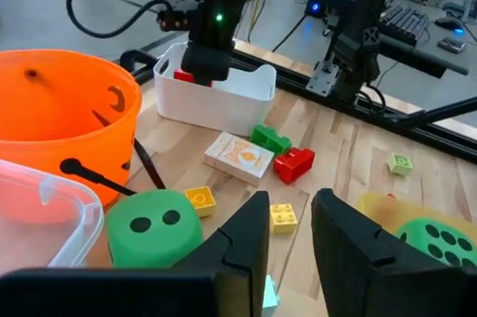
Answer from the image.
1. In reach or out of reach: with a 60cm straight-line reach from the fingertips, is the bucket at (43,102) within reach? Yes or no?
Yes.
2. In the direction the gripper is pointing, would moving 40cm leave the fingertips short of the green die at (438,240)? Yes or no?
No.
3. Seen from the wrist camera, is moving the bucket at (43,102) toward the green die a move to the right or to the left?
Right.
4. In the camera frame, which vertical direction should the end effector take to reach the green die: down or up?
Down.
